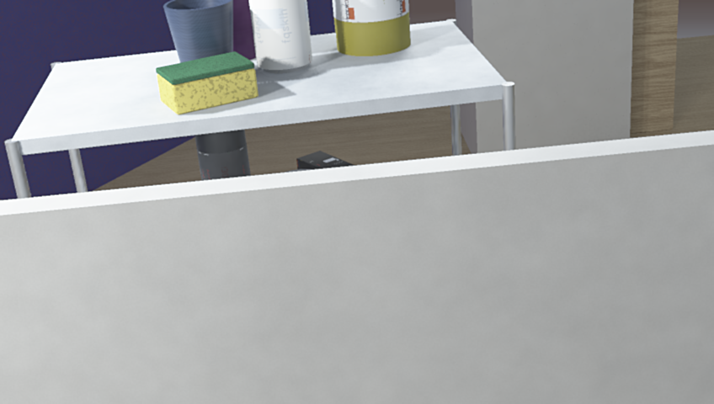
what is distance between the spot at pixel (250, 15) and the spot at pixel (173, 113)
(Unit: mm)
=> 197mm
what is distance between the cup located at (200, 28) and the sponge located at (207, 82)
(Unit: mm)
=> 83mm
what is distance between the spot at pixel (39, 71) and the spot at pixel (29, 64)
(Unit: mm)
=> 55mm
